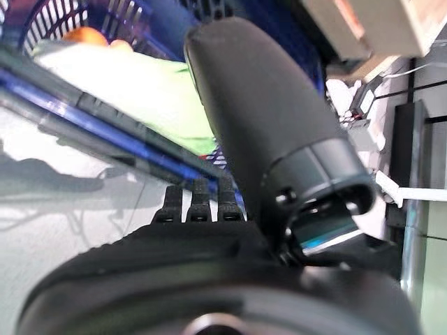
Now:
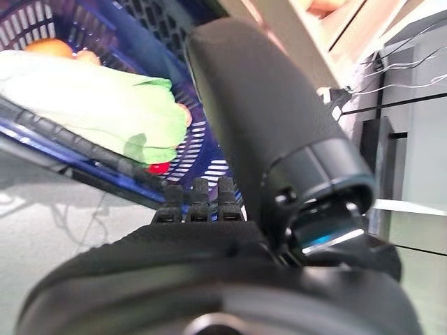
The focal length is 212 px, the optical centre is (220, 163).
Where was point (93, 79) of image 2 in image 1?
[134, 66]
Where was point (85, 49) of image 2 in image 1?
[119, 39]
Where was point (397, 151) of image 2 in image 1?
[433, 137]
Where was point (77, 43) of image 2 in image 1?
[110, 33]
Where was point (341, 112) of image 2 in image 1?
[374, 97]
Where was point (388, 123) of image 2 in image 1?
[423, 107]
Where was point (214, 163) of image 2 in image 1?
hidden
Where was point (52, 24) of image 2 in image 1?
[85, 12]
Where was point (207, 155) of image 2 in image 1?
hidden
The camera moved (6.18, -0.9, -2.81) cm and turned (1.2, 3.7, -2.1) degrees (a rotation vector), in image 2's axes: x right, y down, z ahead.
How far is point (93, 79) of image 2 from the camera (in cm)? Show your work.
Same point in image 1: (134, 66)
Lens distortion: small
Corrected for the turn = (134, 66) rotated by (-1.2, -3.7, 2.1) degrees = (122, 65)
Shift in x = 122 - 93 = 29 px
Pixels from centre = 122 - 220 = -98 px
Depth = (focal length * move right - pixels from centre * move ahead) / shift = (212 * 6.18 - (-98) * (-2.81)) / 29 = (1310.16 - 275.38) / 29 = 1034.78 / 29 = 35.7 cm
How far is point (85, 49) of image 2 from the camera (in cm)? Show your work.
Same point in image 1: (119, 39)
Lens distortion: small
Corrected for the turn = (119, 39) rotated by (-1.2, -3.7, 2.1) degrees = (108, 37)
Shift in x = 108 - 85 = 23 px
Pixels from centre = 108 - 220 = -112 px
Depth = (focal length * move right - pixels from centre * move ahead) / shift = (212 * 6.18 - (-112) * (-2.81)) / 23 = (1310.16 - 314.72) / 23 = 995.44 / 23 = 43.3 cm
